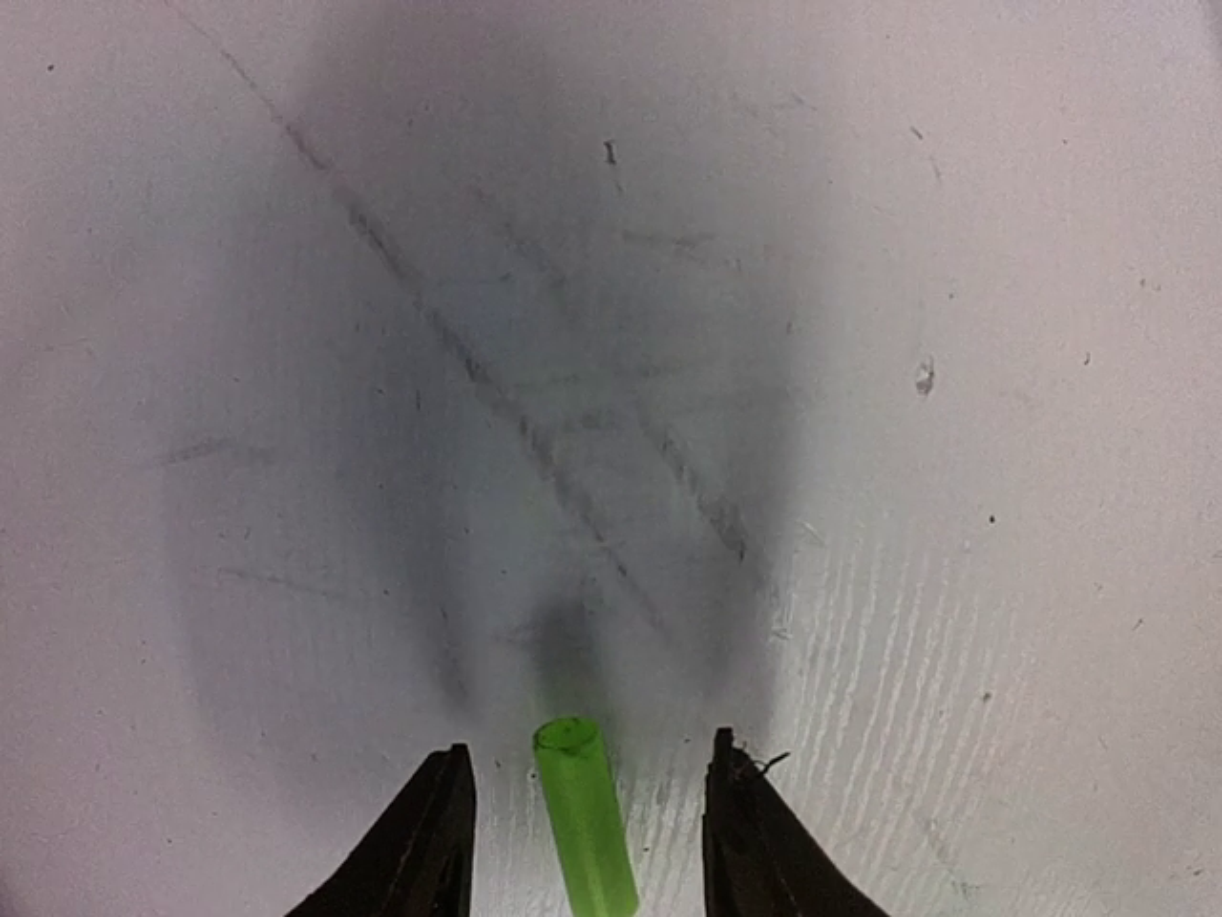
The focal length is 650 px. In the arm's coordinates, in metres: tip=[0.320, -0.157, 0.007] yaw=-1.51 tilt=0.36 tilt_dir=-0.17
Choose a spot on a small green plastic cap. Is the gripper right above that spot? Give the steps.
Small green plastic cap: pixel (569, 753)
Where the gripper would land: (596, 774)
Offset right in the image ≈ -0.005 m
Offset up in the image ≈ 0.004 m
Image right, in the arm's axes = (cos(yaw), sin(yaw)) = (cos(-1.51), sin(-1.51)) = (0.061, -0.998)
Image up, in the arm's axes = (-sin(yaw), cos(yaw)) = (0.998, 0.061)
Move = offset right × image right + offset up × image up = -0.005 × (0.061, -0.998) + 0.004 × (0.998, 0.061) = (0.004, 0.005) m
Goal = tip + move = (0.320, -0.157) + (0.004, 0.005) = (0.324, -0.152) m
Distance to move = √(0.004² + 0.005²) = 0.006 m
Lined up (within 0.02 m)? 0.006 < 0.02, so yes
